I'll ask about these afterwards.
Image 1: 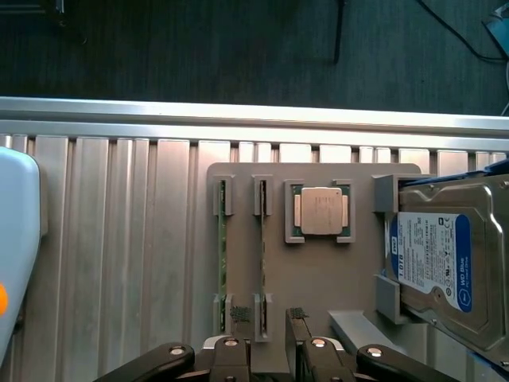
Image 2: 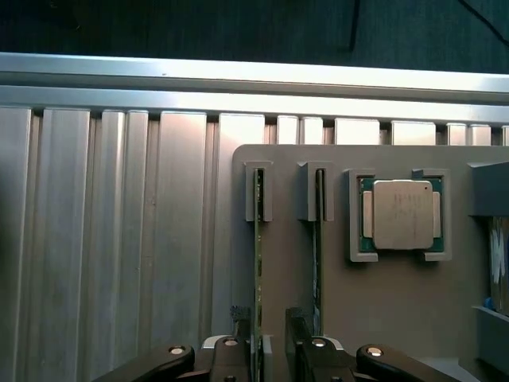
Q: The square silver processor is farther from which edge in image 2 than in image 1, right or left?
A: left
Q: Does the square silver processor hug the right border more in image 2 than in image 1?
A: yes
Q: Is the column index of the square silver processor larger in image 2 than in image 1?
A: yes
